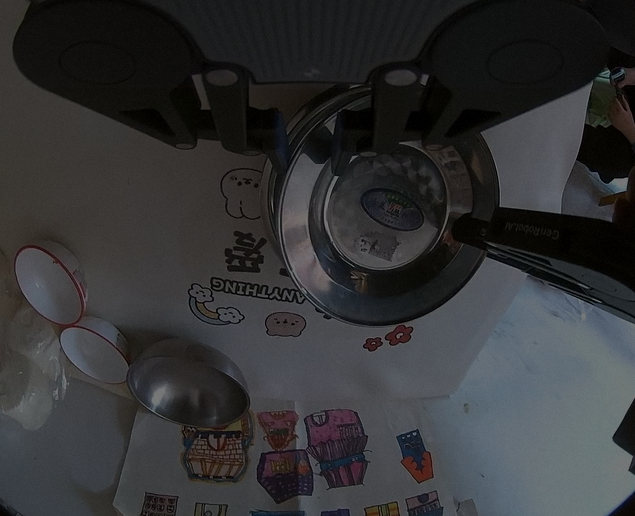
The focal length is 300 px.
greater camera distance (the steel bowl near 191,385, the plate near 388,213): the steel bowl
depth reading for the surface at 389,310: 19.5 centimeters
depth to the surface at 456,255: 19.4 centimeters
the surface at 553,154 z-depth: 23.6 centimeters
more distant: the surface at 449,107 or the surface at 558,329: the surface at 558,329
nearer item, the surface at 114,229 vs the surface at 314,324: the surface at 114,229
